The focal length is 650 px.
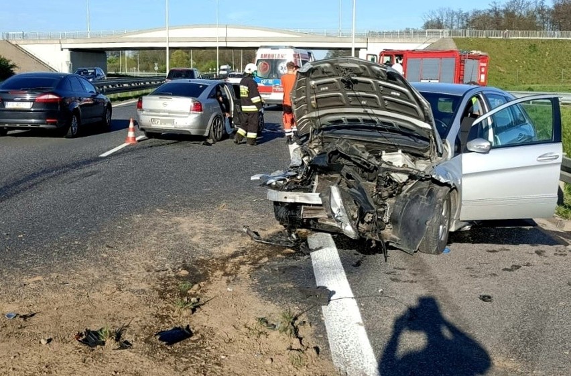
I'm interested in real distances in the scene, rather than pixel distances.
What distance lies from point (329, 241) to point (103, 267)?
7.59 feet

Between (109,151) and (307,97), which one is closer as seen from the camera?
(307,97)

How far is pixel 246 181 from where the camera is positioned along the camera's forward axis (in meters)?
10.0

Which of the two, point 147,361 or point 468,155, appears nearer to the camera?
point 147,361

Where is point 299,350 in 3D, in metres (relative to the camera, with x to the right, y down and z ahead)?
(0.08, 1.00, 3.99)

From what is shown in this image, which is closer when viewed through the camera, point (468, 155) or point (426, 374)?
point (426, 374)

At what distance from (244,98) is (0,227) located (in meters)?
8.33

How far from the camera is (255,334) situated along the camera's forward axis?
167 inches

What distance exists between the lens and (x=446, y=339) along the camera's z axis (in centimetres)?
427

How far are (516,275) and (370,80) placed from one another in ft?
7.41

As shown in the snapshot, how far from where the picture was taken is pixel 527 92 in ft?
109

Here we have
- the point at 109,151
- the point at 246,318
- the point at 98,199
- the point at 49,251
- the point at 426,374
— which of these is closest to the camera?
the point at 426,374

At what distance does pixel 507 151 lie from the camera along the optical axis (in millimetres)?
6496

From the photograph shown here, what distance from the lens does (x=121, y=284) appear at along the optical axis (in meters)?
5.17

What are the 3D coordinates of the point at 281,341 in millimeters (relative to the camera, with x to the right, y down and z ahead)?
(-28, 974, 4113)

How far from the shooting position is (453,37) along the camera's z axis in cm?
7875

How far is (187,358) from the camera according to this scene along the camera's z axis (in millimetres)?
3867

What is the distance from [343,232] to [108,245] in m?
2.27

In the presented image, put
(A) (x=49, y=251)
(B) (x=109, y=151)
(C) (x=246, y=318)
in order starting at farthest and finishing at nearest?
(B) (x=109, y=151), (A) (x=49, y=251), (C) (x=246, y=318)

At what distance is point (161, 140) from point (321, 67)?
9.32 meters

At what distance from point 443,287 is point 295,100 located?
9.00 feet

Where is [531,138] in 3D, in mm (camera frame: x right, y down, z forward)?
(2582, -521, 6816)

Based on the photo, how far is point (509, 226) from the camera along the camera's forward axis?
764cm
